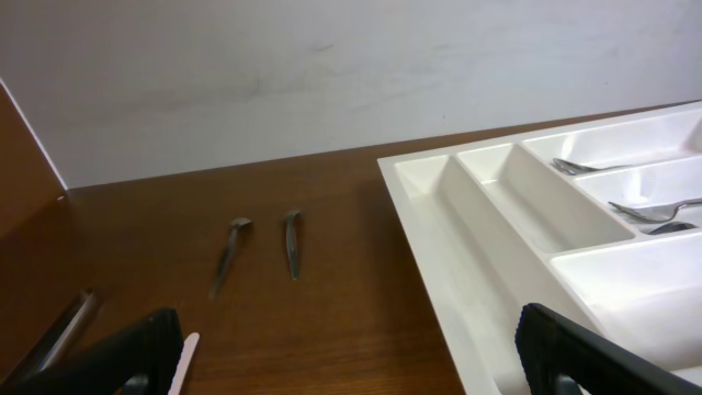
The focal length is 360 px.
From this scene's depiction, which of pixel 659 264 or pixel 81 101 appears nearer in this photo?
pixel 659 264

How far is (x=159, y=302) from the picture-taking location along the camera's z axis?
0.36 meters

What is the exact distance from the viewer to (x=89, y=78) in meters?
0.57

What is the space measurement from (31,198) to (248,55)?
0.44 m

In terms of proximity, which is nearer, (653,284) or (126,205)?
(653,284)

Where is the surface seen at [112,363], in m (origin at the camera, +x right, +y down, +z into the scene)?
(-0.047, 0.032, 0.069)

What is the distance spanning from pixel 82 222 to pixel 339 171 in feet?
1.32

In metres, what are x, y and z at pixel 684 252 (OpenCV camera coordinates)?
(0.254, 0.042, 0.269)

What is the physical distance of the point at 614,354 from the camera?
0.213 ft

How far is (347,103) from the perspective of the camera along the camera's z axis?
595 mm

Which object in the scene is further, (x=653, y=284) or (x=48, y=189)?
(x=48, y=189)

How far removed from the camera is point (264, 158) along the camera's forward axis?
0.64m

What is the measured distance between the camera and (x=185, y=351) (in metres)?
0.30

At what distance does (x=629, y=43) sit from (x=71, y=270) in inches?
33.70

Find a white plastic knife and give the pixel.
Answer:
(189,349)

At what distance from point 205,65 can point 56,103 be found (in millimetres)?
268

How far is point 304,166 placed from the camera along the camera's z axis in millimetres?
596

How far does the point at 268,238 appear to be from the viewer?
0.43 meters
